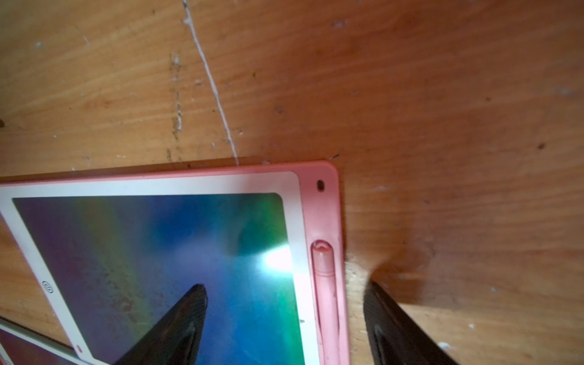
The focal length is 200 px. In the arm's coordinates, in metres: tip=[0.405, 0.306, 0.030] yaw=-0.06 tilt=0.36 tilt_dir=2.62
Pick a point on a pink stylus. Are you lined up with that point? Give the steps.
Pink stylus: at (323, 257)
Where the gripper would land: (293, 281)
Error right in the picture ≈ 0.014 m
Error up in the picture ≈ 0.017 m
Picture right, in the arm's axes = (cos(yaw), sin(yaw)) = (cos(-0.06), sin(-0.06)) = (0.998, -0.060)
Picture up, in the arm's axes = (-sin(yaw), cos(yaw)) = (0.060, 0.998)
Move = error right × picture right + error up × picture up = 0.014 × (0.998, -0.060) + 0.017 × (0.060, 0.998) = (0.015, 0.016) m
New position = tip + move = (0.405, 0.306) + (0.015, 0.016) = (0.420, 0.322) m
Length of the move = √(0.015² + 0.016²) = 0.022 m
Lined up (within 0.02 m)? 0.022 ≥ 0.02, so no
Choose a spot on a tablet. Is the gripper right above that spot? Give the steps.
Tablet: at (120, 241)
Where the gripper would land: (293, 281)
Error right in the picture ≈ -0.119 m
Error up in the picture ≈ -0.002 m
Picture right, in the arm's axes = (cos(yaw), sin(yaw)) = (cos(-0.06), sin(-0.06)) = (0.998, -0.060)
Picture up, in the arm's axes = (-sin(yaw), cos(yaw)) = (0.060, 0.998)
Move = error right × picture right + error up × picture up = -0.119 × (0.998, -0.060) + (-0.002) × (0.060, 0.998) = (-0.119, 0.005) m
New position = tip + move = (0.405, 0.306) + (-0.119, 0.005) = (0.286, 0.311) m
Length of the move = √((-0.119)² + 0.005²) = 0.119 m
Lined up (within 0.02 m)? 0.119 ≥ 0.02, so no
